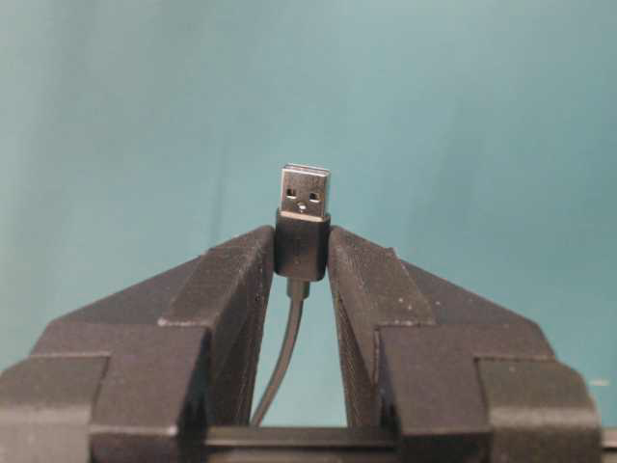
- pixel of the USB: (304,207)
